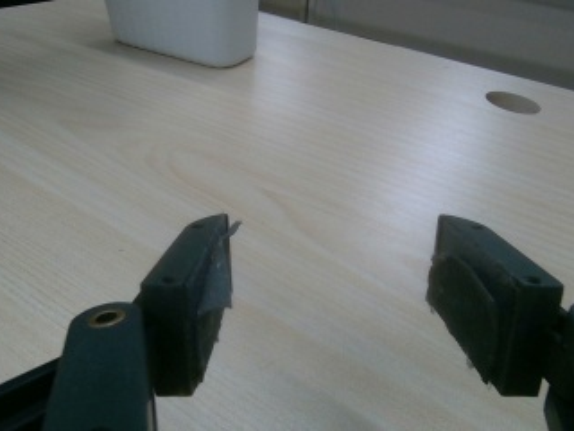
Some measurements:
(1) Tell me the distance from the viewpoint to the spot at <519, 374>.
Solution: Roughly 7.2 cm from the viewpoint.
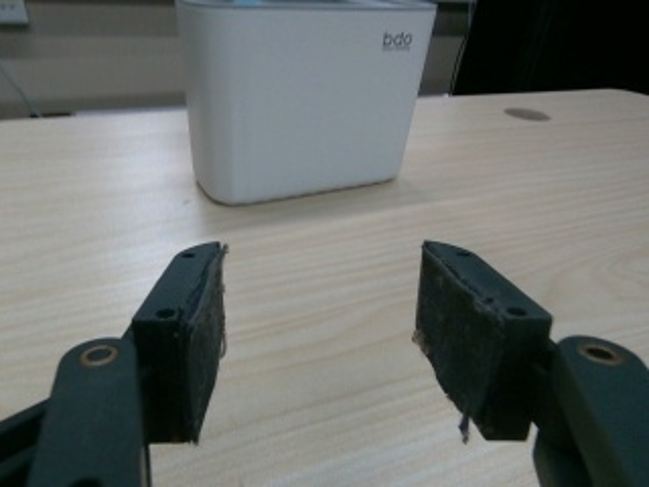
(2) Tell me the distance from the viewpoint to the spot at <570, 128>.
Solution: Roughly 48.6 cm from the viewpoint.
